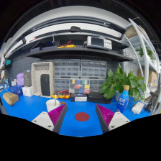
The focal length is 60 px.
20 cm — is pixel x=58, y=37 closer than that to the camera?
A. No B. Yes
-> A
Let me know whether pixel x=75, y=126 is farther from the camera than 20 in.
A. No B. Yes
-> A
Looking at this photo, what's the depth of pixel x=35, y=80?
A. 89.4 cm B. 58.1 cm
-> B
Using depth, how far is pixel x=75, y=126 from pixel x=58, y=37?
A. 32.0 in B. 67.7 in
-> A
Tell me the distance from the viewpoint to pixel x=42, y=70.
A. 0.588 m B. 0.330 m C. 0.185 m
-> A
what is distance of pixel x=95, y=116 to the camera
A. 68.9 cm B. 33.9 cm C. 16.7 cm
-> B
